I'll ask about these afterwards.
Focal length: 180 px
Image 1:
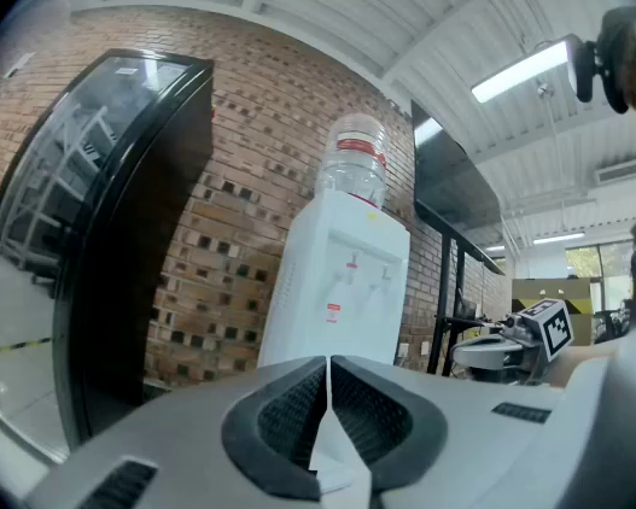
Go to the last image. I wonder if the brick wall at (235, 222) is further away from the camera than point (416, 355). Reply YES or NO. NO.
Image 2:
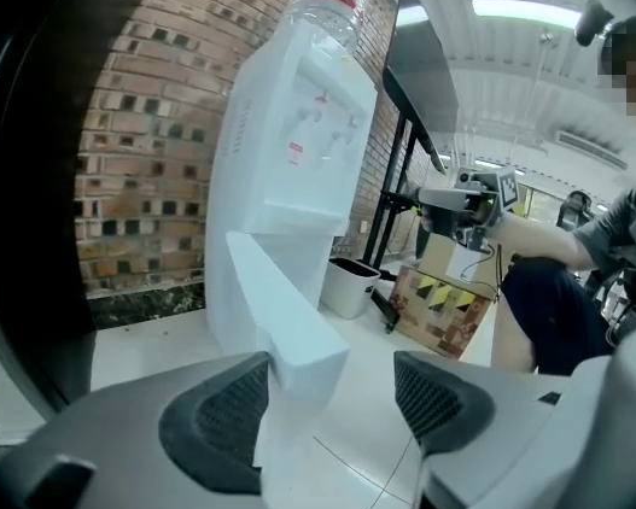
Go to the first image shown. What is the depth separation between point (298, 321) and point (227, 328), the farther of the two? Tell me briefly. 26.4 centimeters.
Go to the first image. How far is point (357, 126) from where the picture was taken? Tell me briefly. Roughly 58.9 centimeters.
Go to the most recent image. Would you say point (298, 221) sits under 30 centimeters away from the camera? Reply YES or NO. NO.
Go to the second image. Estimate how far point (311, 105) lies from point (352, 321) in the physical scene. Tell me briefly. My estimate is 82.0 centimeters.
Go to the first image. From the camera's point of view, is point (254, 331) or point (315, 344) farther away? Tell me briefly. That would be point (254, 331).
